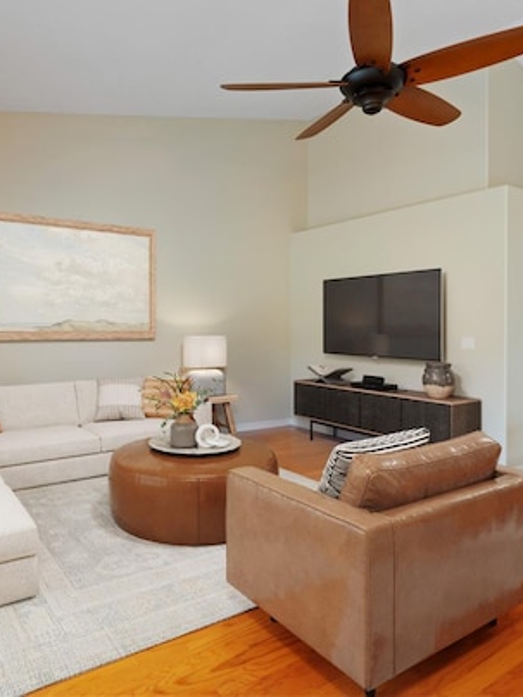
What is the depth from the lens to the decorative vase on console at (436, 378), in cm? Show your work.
Edges: (438, 361), (438, 399)
True span across the line of sight ≈ 33.1 cm
Span in the image = 399 - 361 = 38 px
Focal length ≈ 520 px
Depth = focal length * true span / span in the image = 520 * 33.1 / 38 = 452.9 cm
